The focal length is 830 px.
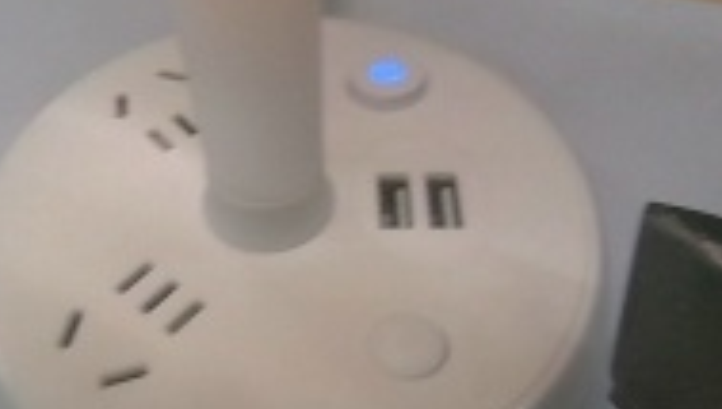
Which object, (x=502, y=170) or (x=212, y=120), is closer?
(x=212, y=120)

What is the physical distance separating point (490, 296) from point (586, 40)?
115 millimetres

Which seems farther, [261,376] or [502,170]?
[502,170]

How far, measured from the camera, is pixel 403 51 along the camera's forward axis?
182mm

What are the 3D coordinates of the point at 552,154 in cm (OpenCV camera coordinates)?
(3.5, -0.9, 16.6)

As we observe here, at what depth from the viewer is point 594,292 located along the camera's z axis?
0.145m

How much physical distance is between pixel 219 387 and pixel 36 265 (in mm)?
43

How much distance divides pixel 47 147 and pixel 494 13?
0.134 meters

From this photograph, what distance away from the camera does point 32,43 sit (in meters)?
0.233

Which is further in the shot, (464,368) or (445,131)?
(445,131)

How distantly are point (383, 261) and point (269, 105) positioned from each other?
0.037 meters

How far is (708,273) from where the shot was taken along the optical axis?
0.286 ft

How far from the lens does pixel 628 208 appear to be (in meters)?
0.196

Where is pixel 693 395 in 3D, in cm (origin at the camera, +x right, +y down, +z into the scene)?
(3.2, 1.9, 8.9)

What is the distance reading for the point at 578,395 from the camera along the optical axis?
140 mm

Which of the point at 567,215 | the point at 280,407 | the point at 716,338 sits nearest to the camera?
the point at 716,338

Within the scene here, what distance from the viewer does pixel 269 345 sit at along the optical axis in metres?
0.134

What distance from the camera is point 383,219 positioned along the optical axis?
0.152 meters

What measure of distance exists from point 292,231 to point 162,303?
0.026 metres

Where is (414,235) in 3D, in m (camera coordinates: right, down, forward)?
(0.009, 0.005, 0.150)

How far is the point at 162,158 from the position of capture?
0.161 metres

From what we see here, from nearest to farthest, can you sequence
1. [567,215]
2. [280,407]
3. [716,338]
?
[716,338]
[280,407]
[567,215]
